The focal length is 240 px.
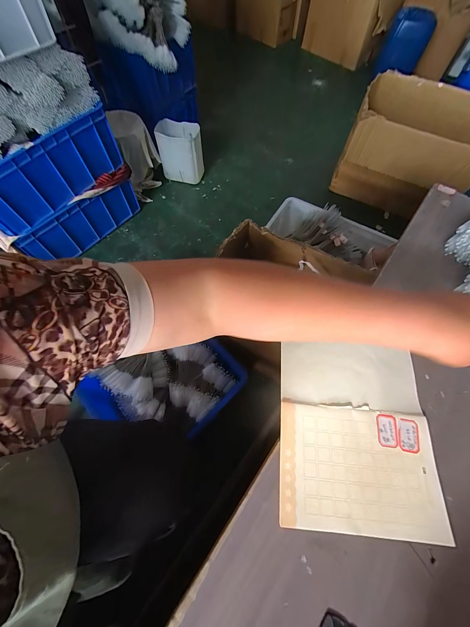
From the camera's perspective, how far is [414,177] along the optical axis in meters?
1.147

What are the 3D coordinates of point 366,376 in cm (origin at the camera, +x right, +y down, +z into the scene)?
(18.0, 8.6, 33.1)

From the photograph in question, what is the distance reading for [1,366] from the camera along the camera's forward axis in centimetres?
14.7

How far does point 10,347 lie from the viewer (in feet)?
0.483

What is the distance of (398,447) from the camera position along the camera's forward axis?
0.296m

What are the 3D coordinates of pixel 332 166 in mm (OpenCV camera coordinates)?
(548, -824, 1357)

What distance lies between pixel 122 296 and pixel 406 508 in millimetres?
372

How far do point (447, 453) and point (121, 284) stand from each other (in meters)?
0.411

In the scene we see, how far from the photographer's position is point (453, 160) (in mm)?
1021

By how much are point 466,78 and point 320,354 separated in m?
2.140

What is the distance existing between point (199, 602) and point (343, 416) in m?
0.243

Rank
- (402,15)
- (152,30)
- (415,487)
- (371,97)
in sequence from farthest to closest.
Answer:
(402,15)
(371,97)
(152,30)
(415,487)

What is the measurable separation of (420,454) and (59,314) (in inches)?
15.88

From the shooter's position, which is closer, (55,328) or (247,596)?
(55,328)

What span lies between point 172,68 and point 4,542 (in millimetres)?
1621

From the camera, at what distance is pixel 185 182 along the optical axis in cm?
143.3

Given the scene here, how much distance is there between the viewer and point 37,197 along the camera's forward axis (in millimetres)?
897

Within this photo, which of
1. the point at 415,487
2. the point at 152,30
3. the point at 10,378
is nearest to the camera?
the point at 10,378

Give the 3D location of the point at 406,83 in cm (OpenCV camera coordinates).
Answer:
(85.0, -113.7, 119.6)

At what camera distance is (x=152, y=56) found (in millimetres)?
1040

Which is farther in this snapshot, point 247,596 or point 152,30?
point 152,30

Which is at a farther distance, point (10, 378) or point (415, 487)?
point (415, 487)

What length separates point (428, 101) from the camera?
1222 millimetres
